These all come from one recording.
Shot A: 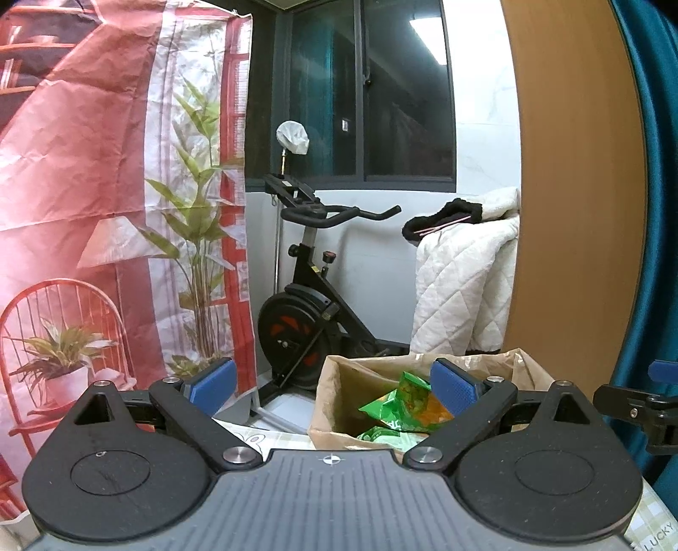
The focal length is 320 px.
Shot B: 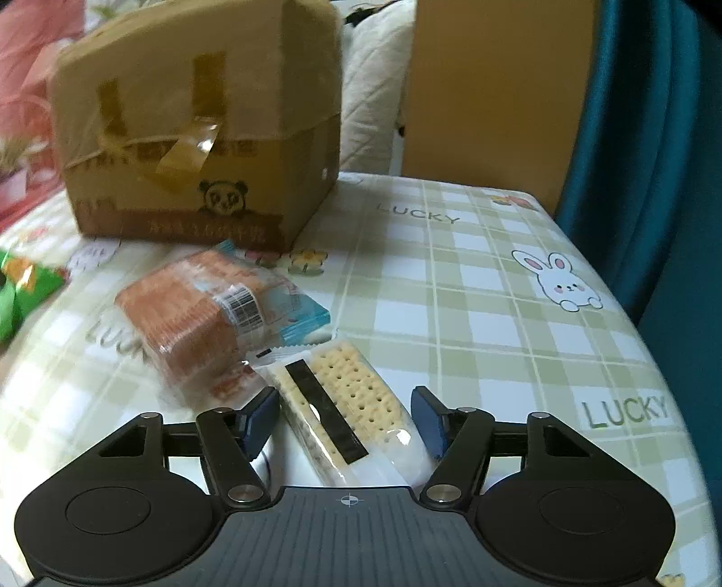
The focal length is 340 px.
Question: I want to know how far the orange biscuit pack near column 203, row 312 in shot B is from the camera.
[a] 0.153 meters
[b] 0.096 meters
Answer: a

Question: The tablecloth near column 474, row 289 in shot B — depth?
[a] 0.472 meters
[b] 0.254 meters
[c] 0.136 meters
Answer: b

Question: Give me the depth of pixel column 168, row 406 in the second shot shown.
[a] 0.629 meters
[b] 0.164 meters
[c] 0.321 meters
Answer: b

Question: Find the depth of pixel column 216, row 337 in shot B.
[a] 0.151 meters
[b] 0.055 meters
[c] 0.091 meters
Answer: a

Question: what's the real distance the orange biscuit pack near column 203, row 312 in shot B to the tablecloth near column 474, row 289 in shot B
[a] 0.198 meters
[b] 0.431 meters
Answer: a

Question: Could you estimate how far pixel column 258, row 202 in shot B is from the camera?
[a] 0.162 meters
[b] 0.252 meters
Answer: b

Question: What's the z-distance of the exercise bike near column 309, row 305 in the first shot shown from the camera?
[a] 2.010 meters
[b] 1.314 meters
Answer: b

